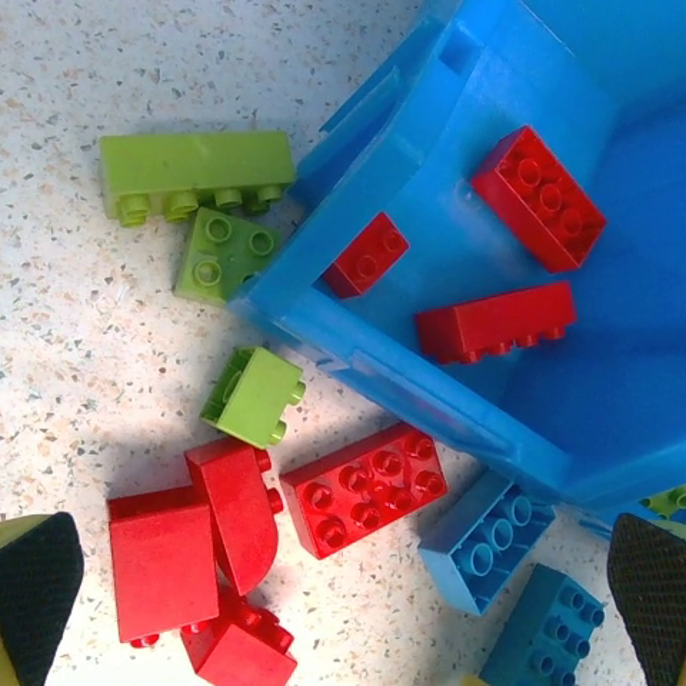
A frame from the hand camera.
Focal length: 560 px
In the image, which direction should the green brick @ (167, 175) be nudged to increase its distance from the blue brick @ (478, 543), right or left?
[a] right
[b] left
b
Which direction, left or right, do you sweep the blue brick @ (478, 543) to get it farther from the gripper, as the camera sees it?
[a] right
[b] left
a
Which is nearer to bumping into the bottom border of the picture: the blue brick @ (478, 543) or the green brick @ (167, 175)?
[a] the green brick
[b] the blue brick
b
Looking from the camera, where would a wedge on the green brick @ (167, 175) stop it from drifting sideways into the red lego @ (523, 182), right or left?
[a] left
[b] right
b
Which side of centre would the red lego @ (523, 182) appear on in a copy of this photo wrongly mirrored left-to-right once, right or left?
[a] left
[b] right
a
